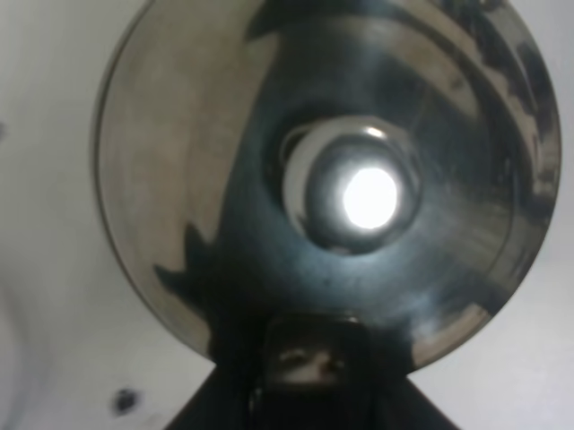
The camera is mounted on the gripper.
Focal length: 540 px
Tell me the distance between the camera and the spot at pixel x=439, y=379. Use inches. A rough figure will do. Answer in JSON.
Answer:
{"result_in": 8}
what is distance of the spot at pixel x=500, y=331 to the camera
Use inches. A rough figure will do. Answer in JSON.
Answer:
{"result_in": 8}
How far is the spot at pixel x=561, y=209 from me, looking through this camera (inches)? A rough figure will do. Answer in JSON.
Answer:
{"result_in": 7}
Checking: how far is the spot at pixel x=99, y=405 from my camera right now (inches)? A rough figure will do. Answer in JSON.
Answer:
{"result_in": 8}
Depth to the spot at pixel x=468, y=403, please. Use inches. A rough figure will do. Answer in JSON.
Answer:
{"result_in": 8}
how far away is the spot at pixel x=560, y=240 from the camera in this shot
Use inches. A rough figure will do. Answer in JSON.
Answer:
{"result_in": 7}
